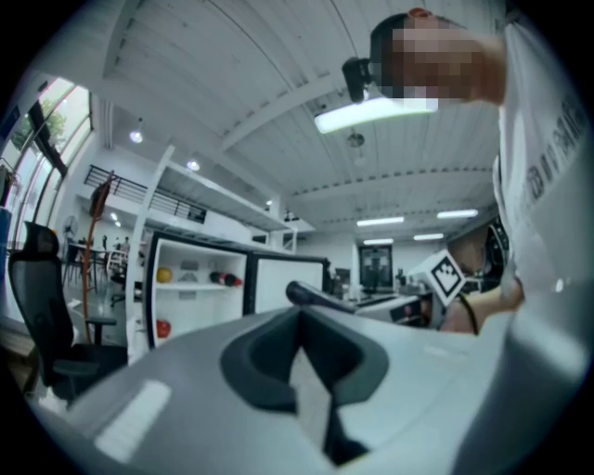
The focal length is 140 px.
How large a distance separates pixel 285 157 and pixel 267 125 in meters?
0.624

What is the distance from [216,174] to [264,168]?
7.339 ft

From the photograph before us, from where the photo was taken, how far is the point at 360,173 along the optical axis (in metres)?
2.297

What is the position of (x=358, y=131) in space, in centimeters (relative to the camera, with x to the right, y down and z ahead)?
(79.6, -139.5, 149.2)

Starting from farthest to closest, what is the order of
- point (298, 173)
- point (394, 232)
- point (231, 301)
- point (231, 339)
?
point (394, 232) > point (298, 173) > point (231, 301) > point (231, 339)

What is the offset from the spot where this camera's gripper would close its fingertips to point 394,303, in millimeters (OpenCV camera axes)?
(134, 45, 60)

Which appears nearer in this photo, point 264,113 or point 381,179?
point 264,113

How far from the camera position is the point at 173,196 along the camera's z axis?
122.3 cm

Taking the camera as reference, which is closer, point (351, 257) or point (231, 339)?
point (231, 339)

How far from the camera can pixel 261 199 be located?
4782mm

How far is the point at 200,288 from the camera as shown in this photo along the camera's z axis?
1.563 feet

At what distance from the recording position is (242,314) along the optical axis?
0.585m

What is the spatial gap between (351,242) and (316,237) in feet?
4.771

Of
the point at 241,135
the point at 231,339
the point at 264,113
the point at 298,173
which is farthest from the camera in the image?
the point at 298,173

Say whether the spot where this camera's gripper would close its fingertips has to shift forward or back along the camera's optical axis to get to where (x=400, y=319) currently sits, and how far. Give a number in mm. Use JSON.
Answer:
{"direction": "forward", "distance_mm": 45}

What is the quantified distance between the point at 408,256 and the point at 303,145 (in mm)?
6113

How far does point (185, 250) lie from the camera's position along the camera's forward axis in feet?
1.852

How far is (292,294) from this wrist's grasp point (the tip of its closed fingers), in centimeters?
12.4

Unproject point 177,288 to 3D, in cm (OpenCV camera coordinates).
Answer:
(-43.4, 18.4, 39.7)

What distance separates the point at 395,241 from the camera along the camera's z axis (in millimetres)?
5491

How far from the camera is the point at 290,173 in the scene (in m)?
2.508

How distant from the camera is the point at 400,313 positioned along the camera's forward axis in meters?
0.158

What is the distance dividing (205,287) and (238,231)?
4198mm

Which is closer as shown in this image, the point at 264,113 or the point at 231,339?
the point at 231,339

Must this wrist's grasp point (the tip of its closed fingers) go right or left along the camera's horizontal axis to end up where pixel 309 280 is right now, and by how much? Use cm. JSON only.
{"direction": "right", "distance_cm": 5.3}

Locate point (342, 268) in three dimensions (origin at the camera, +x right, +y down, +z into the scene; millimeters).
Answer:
(1673, 1191, 5115)

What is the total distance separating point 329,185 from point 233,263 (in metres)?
2.619
